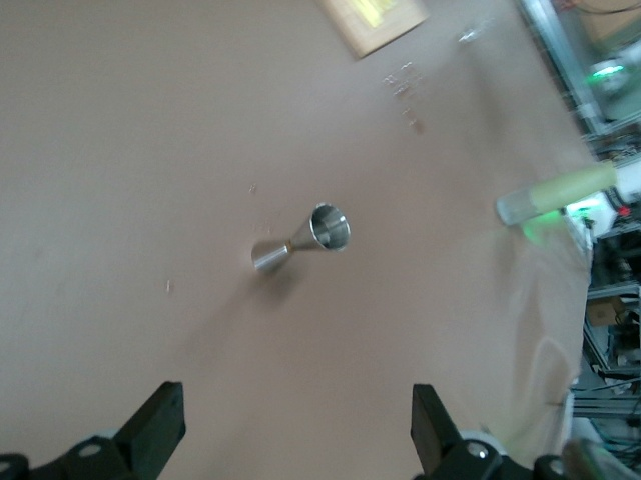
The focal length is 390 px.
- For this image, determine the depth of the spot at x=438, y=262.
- 67.7 centimeters
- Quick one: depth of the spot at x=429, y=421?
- 12.2 centimeters
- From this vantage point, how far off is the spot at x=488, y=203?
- 88.3 centimeters
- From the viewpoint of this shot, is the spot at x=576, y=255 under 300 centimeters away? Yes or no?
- Yes
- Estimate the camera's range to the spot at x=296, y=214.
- 49.8 centimeters
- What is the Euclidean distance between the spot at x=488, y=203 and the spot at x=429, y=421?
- 84.8 centimeters
